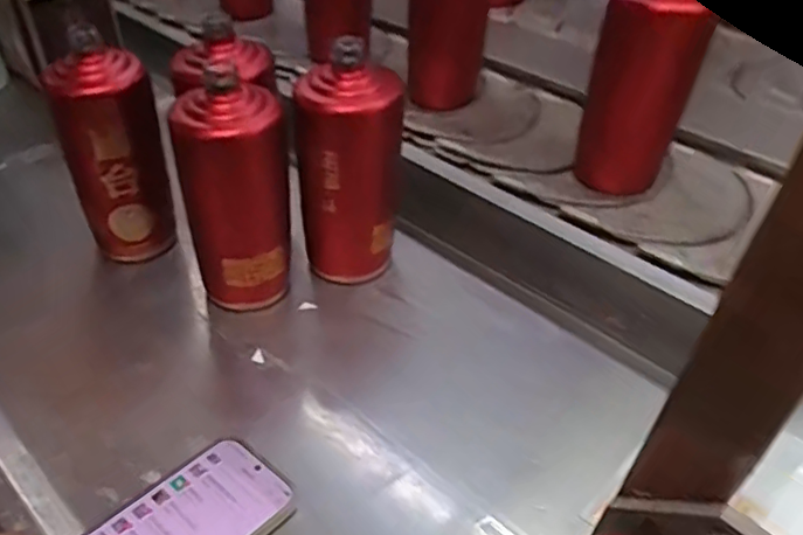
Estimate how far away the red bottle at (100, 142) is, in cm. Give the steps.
Opposite edges: (78, 23), (146, 261)
Physical size ≈ 21.7 cm
Size in the image = √((146 − 78)² + (261 − 23)²) = 248 px
Focal length ≈ 690 px
Distance from the camera = focal length × physical size / size in the image = 690 × 21.7 / 248 = 60.4 cm
